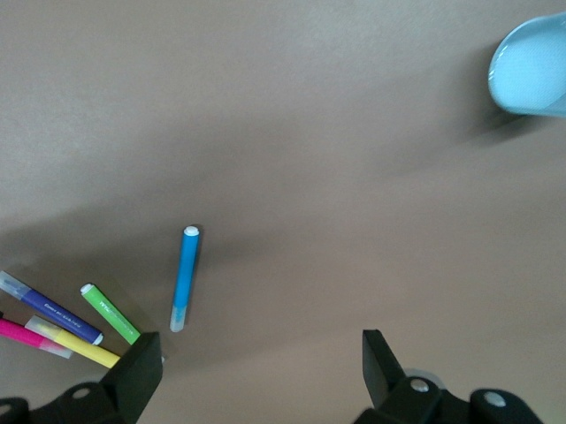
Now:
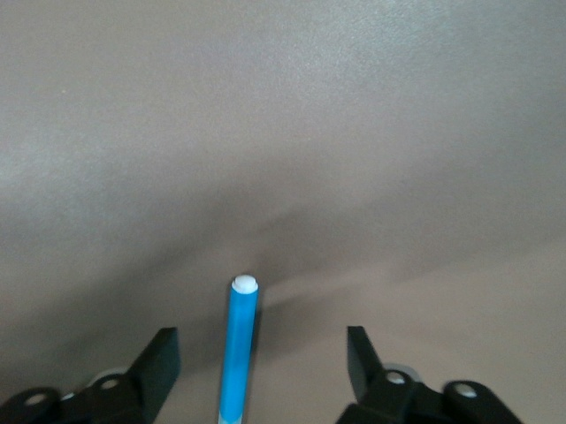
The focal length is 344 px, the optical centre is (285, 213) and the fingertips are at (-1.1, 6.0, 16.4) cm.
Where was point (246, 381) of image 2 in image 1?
[189, 287]
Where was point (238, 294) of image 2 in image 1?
[187, 236]
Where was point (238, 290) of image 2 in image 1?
[188, 234]
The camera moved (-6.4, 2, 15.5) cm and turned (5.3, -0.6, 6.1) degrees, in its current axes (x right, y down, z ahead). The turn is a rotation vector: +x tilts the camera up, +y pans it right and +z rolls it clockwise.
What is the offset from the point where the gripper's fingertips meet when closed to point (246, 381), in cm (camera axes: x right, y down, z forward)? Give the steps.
Same point in image 1: (189, 287)
Lens distortion: small
Corrected for the turn = (189, 287) rotated by (-5.3, 0.6, -6.1) degrees = (201, 331)
Parallax in y = 331 - 381 = -50 px
Pixels from centre = 331 - 213 = 118 px
Depth = (focal length * move down - pixels from centre * move ahead) / parallax = (344 * 2 - 118 * 15.5) / (-50) = (688 - 1829) / (-50) = -1141 / (-50) = 22.8 cm
Right of the camera = (x - centre x) * depth / focal length = (246 - 285) * 22.8 / 344 = -2.6 cm
Down from the camera = (y - centre y) * depth / focal length = (381 - 213) * 22.8 / 344 = 11.1 cm
Offset = (right, down, depth) - fingertips = (-2.6, 11.1, 22.8) - (-1.1, 6.0, 16.4) = (-1.5, 5.1, 6.4) cm
Is that point where the fingertips would close? no
